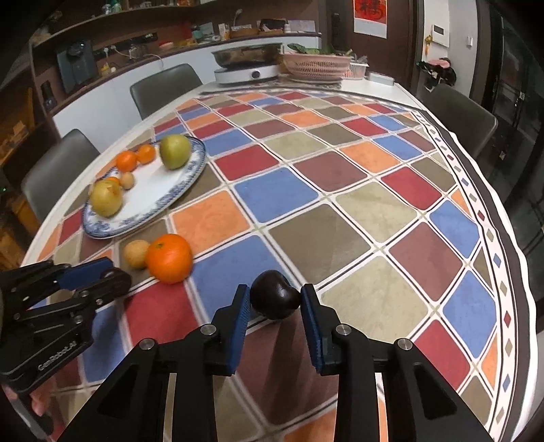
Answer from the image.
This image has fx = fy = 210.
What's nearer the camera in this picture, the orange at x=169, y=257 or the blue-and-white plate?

orange

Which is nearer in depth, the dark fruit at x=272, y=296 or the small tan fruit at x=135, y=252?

dark fruit

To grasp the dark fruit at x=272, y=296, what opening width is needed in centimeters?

2.7

